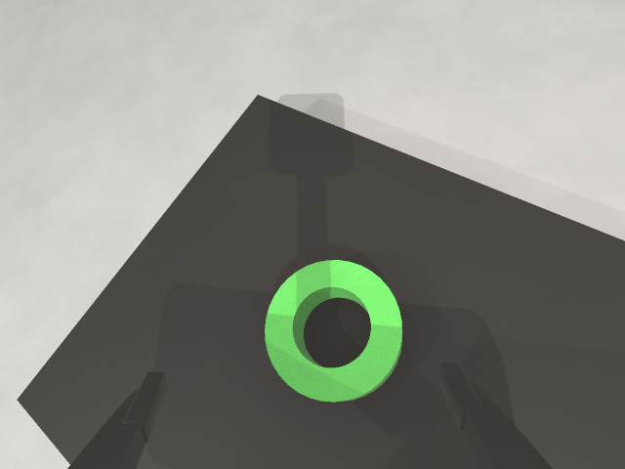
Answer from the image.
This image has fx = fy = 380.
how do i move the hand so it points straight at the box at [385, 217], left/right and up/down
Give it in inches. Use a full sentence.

The gripper is lined up with the box at [385, 217] once it moves 1.6 inches to the right and 1.2 inches up.

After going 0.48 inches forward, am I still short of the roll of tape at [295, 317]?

yes

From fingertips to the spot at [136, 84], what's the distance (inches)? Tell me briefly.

Distance from the fingertips to the spot at [136, 84]: 12.0 inches.

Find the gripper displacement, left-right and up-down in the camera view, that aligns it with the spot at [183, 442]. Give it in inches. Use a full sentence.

The alignment correction needed for the spot at [183, 442] in the gripper frame is 2.1 inches to the left and 2.0 inches down.

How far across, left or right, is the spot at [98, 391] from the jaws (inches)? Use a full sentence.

To be in line with the spot at [98, 391], the fingertips should slide 3.9 inches to the left.

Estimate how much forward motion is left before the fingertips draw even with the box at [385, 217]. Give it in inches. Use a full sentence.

Projected onto the approach axis, the distance from the fingertips to the box at [385, 217] comes to 2.8 inches.

